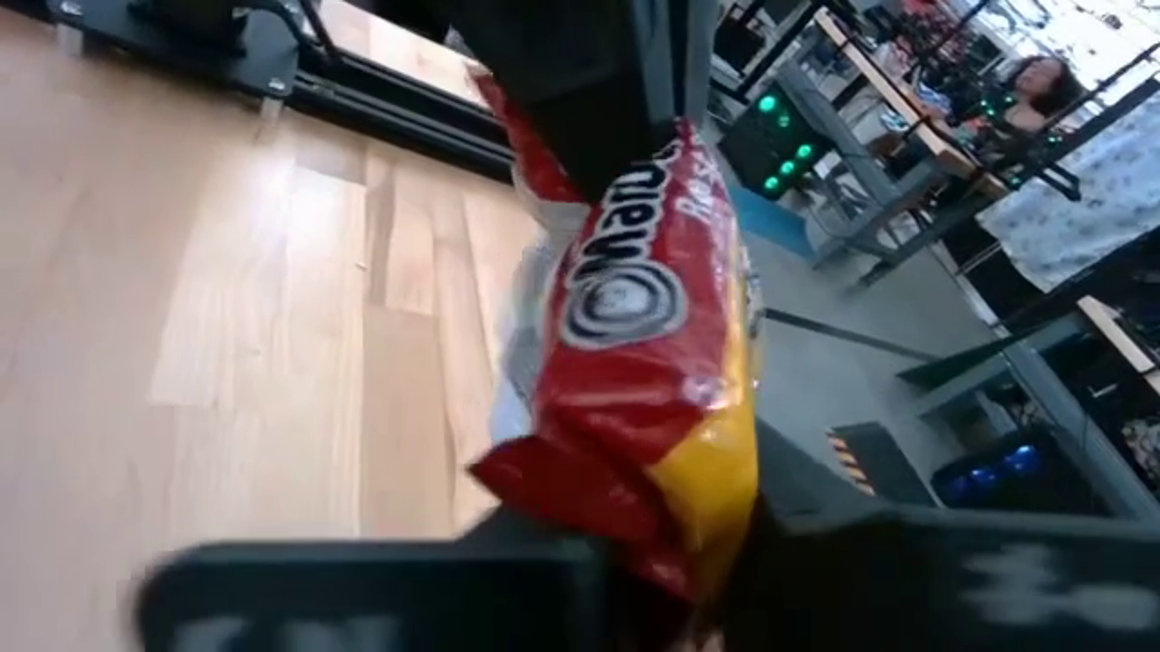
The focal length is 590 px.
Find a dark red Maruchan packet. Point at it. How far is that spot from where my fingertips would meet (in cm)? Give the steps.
Where the fingertips would meet: pixel (632, 428), depth: about 10.9 cm
Dark red Maruchan packet: pixel (629, 469), depth: about 6.5 cm
Forward = object depth - fingertip depth = 6.5 - 10.9 = -4.4 cm
Right of the fingertips: about -0.5 cm
Down from the fingertips: about -0.3 cm
Total distance = sqrt(forward^2 + right^2 + down^2) = sqrt((-4.4)^2 + (-0.5)^2 + (-0.3)^2) = 4.4 cm
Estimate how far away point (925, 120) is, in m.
2.72
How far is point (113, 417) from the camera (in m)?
0.25
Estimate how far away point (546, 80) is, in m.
0.11
